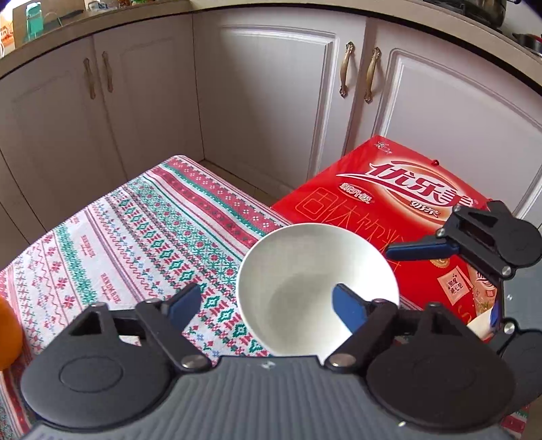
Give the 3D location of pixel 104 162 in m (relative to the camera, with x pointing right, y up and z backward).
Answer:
(-0.570, 0.227, -0.726)

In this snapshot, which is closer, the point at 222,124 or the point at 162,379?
the point at 162,379

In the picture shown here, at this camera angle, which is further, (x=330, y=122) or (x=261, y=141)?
(x=261, y=141)

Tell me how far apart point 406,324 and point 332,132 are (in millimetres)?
624

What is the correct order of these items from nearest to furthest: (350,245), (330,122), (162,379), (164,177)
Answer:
1. (162,379)
2. (350,245)
3. (164,177)
4. (330,122)

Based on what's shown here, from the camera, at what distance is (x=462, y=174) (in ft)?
1.48

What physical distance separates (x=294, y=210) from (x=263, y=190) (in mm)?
697

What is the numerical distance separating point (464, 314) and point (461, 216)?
0.448 feet

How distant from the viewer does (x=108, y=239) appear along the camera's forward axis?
0.24m

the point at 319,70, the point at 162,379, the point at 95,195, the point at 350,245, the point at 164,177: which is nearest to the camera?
the point at 162,379

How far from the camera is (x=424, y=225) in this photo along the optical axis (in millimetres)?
289

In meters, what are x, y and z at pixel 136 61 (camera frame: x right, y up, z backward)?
(-0.429, 0.542, -0.607)

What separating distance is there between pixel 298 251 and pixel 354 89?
49.8 centimetres

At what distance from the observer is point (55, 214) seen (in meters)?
0.64

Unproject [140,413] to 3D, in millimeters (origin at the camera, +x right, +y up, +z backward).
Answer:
(-25, -36, -34)

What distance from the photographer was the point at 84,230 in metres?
0.24

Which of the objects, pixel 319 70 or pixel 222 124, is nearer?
pixel 319 70

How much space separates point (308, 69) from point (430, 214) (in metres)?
0.47

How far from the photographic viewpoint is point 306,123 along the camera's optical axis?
663mm

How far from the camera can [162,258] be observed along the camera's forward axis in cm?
23.0

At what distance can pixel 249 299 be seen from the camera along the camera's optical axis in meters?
0.16

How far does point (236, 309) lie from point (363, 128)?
56.3cm

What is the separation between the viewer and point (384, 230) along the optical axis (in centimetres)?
27.8
